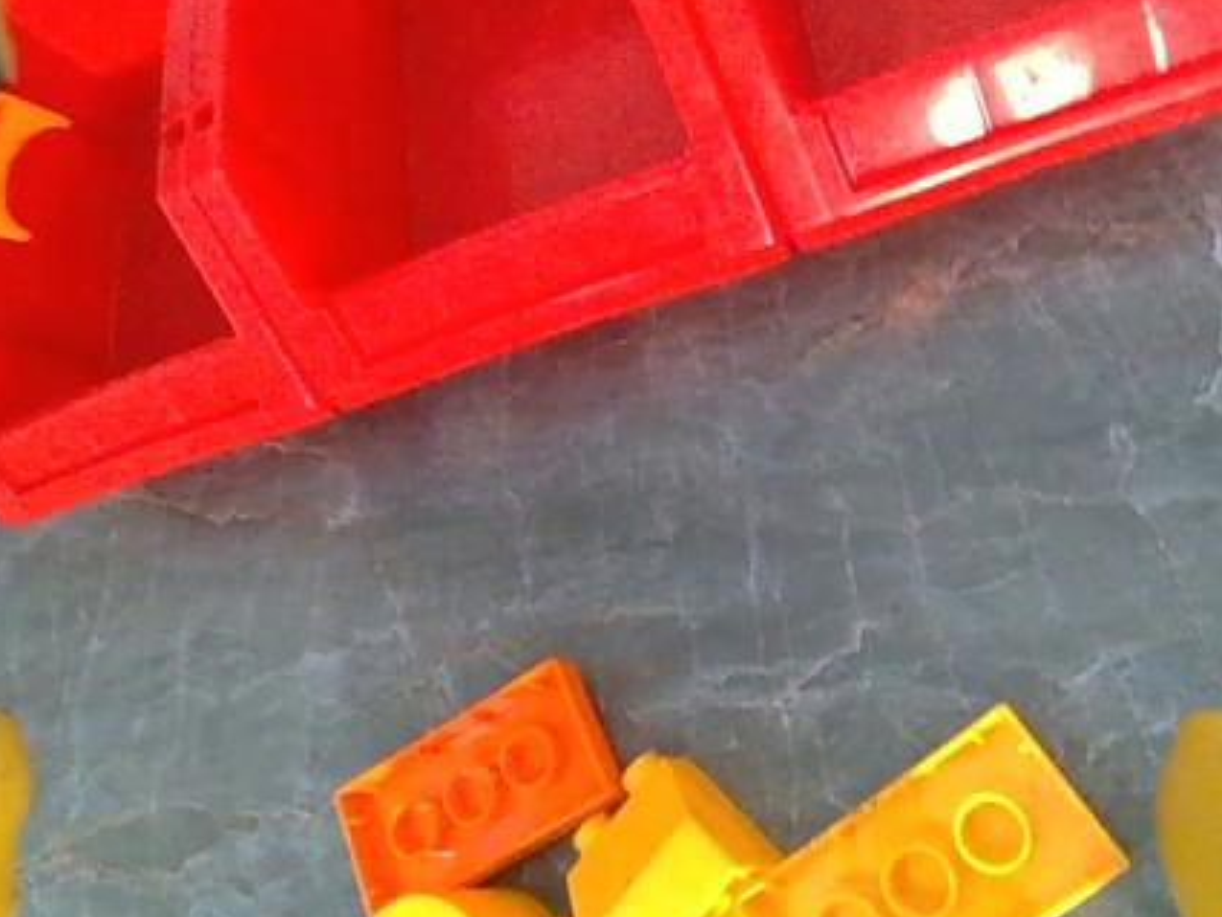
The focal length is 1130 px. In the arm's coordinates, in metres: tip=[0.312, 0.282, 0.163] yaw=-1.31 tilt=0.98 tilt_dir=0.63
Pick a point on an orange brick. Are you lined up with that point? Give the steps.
Orange brick: pixel (475, 786)
Where the gripper would land if lowered straight down: (950, 815)
Offset right in the image ≈ -0.102 m
Offset up in the image ≈ 0.009 m
Image right, in the arm's axes = (cos(yaw), sin(yaw)) = (cos(-1.31), sin(-1.31)) = (0.258, -0.966)
Image up, in the arm's axes = (-sin(yaw), cos(yaw)) = (0.966, 0.258)
Move = offset right × image right + offset up × image up = -0.102 × (0.258, -0.966) + 0.009 × (0.966, 0.258) = (-0.018, 0.101) m
New position = tip + move = (0.312, 0.282) + (-0.018, 0.101) = (0.294, 0.383) m
Length of the move = √((-0.018)² + 0.101²) = 0.103 m
Lined up (within 0.02 m)? 0.103 ≥ 0.02, so no
